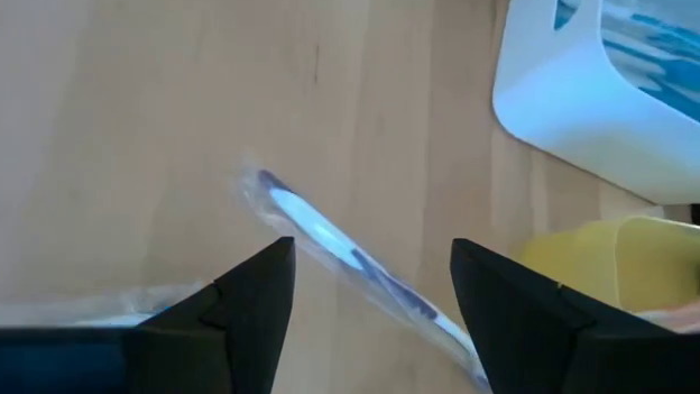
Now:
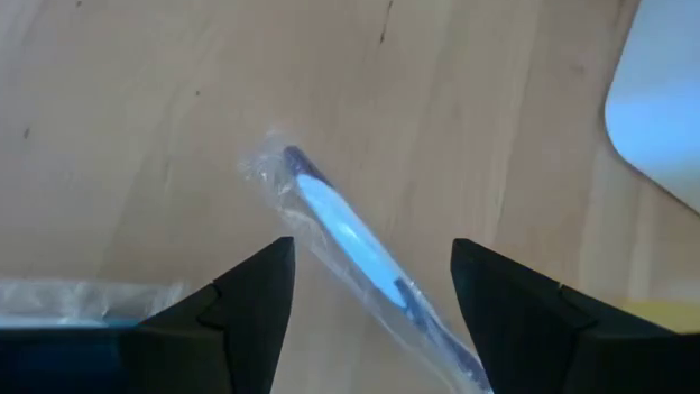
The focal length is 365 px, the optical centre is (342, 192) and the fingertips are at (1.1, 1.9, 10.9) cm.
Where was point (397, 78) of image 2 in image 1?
[331, 104]
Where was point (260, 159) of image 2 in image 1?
[241, 182]
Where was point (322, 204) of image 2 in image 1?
[291, 208]
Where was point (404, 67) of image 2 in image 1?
[335, 95]
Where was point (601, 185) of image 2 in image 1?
[500, 158]
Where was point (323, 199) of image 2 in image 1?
[291, 204]
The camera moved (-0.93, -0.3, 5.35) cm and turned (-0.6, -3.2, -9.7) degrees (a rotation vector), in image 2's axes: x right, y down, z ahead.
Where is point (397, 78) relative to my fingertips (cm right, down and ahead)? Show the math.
Same point in image 1: (331, 104)
Lens distortion: small
With the camera's turn undone = (331, 104) rotated by (0.6, 3.2, 9.7) degrees = (367, 101)
Shift in x = 367 − 397 = -30 px
Pixels from centre = 367 − 342 = 25 px
Depth = (focal length × move right − pixels from centre × move ahead) / shift = (365 × (-0.93) − 25 × 5.35) / (-30) = (-339.45 − 133.75) / (-30) = -473.2 / (-30) = 15.8 cm
Right of the camera = (x − centre x) × depth / focal length = (397 − 342) × 15.8 / 365 = 2.4 cm
Down from the camera = (y − centre y) × depth / focal length = (78 − 192) × 15.8 / 365 = -4.9 cm
Offset = (right, down, depth) − fingertips = (2.4, -4.9, 15.8) − (1.1, 1.9, 10.9) = (1.3, -6.8, 4.9) cm
If I closed now, would that point be between the fingertips? no
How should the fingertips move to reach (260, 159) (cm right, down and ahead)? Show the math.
Same point in image 1: (241, 182)
Lens distortion: small
With the camera's turn undone = (241, 182) rotated by (0.6, 3.2, 9.7) degrees = (266, 163)
Shift in x = 266 − 260 = 6 px, too small to triangulate
Depth ≈ 13.2 cm
Right of the camera = (x − centre x) × depth / focal length = (260 − 342) × 13.2 / 365 = -3.0 cm
Down from the camera = (y − centre y) × depth / focal length = (159 − 192) × 13.2 / 365 = -1.2 cm
Offset = (right, down, depth) − fingertips = (-3.0, -1.2, 13.2) − (1.1, 1.9, 10.9) = (-4.1, -3.1, 2.3) cm
If I closed now, would that point be between the fingertips? no
